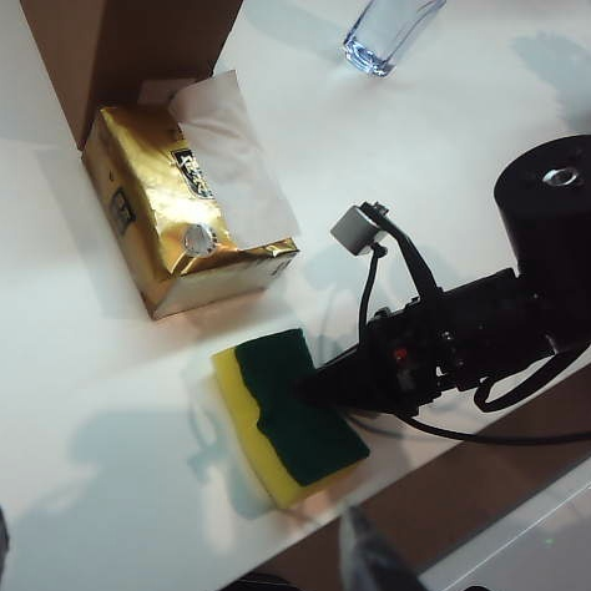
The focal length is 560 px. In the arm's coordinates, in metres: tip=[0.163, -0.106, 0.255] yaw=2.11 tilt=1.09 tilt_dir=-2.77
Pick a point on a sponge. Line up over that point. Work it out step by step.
Sponge: at (298, 445)
Spot straight below the gripper: below the image
Error right in the image ≈ 0.127 m
Error up in the image ≈ 0.093 m
Image right, in the arm's axes = (cos(yaw), sin(yaw)) = (cos(2.11), sin(2.11)) = (-0.513, 0.858)
Image up, in the arm's axes = (-sin(yaw), cos(yaw)) = (-0.858, -0.513)
Move = error right × image right + error up × image up = 0.127 × (-0.513, 0.858) + 0.093 × (-0.858, -0.513) = (-0.145, 0.061) m
New position = tip + move = (0.163, -0.106) + (-0.145, 0.061) = (0.018, -0.045) m
Distance to move = √((-0.145)² + 0.061²) = 0.157 m
Already lined up (within 0.02 m)? 0.157 ≥ 0.02, so no
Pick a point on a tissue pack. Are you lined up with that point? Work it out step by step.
Tissue pack: at (185, 261)
Spot straight below the gripper: below the image
Error right in the image ≈ 0.037 m
Error up in the image ≈ 0.185 m
Image right, in the arm's axes = (cos(yaw), sin(yaw)) = (cos(2.11), sin(2.11)) = (-0.513, 0.858)
Image up, in the arm's axes = (-sin(yaw), cos(yaw)) = (-0.858, -0.513)
Move = error right × image right + error up × image up = 0.037 × (-0.513, 0.858) + 0.185 × (-0.858, -0.513) = (-0.178, -0.063) m
New position = tip + move = (0.163, -0.106) + (-0.178, -0.063) = (-0.015, -0.169) m
Distance to move = √((-0.178)² + (-0.063)²) = 0.189 m
Lined up (within 0.02 m)? 0.189 ≥ 0.02, so no
